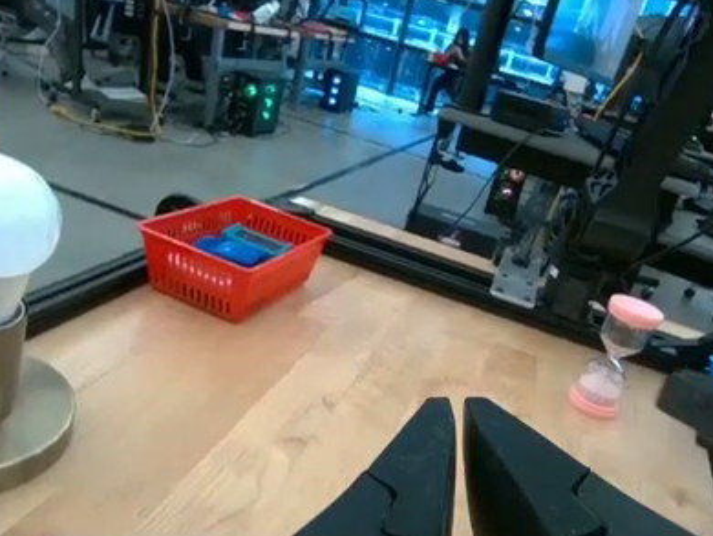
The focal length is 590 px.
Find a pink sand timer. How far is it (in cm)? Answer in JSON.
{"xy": [633, 315], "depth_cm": 46.9}
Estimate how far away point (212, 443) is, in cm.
35.7
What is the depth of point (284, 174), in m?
3.842
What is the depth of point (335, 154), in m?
4.549
